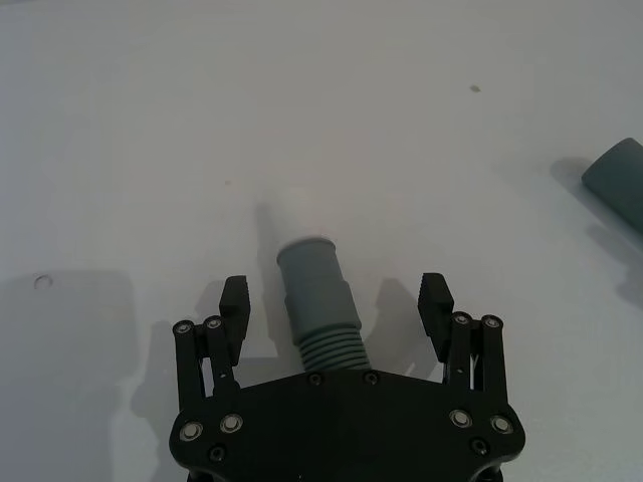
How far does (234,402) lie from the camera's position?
4.13 inches

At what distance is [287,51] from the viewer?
0.227 m

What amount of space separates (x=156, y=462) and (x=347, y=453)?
8.2 cm

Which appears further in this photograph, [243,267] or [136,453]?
[243,267]

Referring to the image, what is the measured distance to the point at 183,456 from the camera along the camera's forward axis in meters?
0.094

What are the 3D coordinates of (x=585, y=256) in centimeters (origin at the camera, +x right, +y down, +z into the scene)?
(12.9, 0.7, 19.2)

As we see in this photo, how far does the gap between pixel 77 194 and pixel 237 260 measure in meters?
0.078

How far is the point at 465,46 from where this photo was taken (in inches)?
9.89

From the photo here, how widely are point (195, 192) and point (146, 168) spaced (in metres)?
0.027

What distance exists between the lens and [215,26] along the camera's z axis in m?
0.232

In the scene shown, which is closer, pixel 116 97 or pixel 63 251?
pixel 63 251

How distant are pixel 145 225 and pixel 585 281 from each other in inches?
8.02

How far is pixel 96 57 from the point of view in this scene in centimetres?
21.2

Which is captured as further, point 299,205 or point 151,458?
point 299,205

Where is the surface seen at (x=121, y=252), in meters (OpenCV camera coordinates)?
(-0.084, 0.004, 0.165)

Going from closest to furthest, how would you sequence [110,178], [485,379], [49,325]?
1. [485,379]
2. [49,325]
3. [110,178]

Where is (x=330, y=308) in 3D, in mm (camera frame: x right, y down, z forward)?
(3, 24, 146)

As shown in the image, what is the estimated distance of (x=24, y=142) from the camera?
18.4 centimetres

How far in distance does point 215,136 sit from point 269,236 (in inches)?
2.39

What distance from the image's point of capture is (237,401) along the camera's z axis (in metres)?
0.105

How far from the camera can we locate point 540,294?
0.586ft

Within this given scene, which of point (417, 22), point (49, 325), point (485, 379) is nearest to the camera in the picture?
point (485, 379)

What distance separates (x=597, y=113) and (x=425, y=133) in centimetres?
11.9
